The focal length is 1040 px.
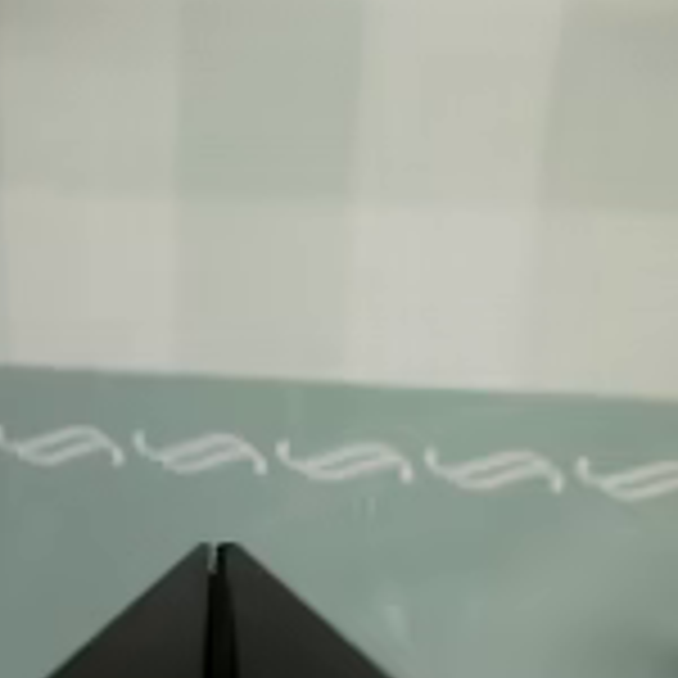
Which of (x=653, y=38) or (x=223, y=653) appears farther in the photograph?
(x=653, y=38)

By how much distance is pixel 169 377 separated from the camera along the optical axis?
0.850 feet

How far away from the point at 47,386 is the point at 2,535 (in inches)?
1.79

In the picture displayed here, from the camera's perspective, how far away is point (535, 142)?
0.810ft

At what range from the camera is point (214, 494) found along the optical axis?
26.9 cm

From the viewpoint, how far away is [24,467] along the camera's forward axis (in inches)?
10.40

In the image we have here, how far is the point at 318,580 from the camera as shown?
27.6 centimetres

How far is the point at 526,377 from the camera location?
264 mm

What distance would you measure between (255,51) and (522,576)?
15.0 centimetres

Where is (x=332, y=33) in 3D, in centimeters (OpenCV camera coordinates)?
(-0.2, -6.9, 23.7)

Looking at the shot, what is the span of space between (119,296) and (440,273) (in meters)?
0.078

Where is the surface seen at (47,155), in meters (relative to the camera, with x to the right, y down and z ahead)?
(-0.069, -0.044, 0.241)

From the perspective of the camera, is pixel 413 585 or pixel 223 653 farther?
pixel 413 585

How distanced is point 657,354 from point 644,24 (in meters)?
0.077

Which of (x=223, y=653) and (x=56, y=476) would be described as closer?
(x=223, y=653)

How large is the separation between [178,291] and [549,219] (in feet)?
0.294

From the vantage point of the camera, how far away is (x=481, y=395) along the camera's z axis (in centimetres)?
26.4

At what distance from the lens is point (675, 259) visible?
0.843 feet

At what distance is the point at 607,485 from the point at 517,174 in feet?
0.274

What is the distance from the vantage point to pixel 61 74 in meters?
0.236

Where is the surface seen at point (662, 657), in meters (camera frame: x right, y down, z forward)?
(0.085, 0.085, 0.286)
